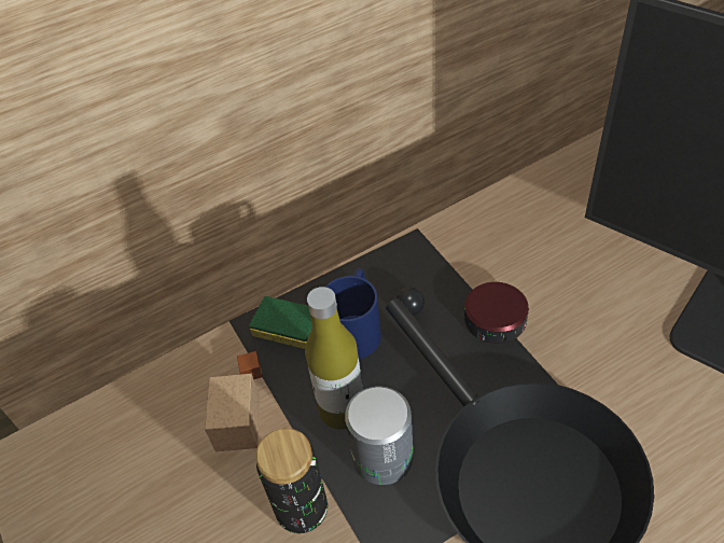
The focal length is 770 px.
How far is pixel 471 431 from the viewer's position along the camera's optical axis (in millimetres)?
931

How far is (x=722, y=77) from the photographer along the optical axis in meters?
0.801

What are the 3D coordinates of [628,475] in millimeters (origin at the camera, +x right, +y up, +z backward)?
(306, -234, -879)

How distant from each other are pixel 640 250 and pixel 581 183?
157 millimetres

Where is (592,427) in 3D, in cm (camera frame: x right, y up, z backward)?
(27.7, -18.7, -92.3)

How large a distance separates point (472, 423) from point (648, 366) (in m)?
0.252

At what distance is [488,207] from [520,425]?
38.3 cm

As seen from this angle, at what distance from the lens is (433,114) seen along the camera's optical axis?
1.452 m

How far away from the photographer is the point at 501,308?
1.024 metres

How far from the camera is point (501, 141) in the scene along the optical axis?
162.3 centimetres

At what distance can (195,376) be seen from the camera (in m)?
1.035

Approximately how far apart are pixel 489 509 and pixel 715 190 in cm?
45.6

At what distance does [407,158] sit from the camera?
1493 millimetres

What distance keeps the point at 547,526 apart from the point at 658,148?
0.459 m

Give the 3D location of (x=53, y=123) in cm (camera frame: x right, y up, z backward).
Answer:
(-42.1, 20.2, -104.4)

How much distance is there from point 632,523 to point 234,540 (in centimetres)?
44.8

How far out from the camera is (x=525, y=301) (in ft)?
3.377

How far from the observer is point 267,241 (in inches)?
56.23
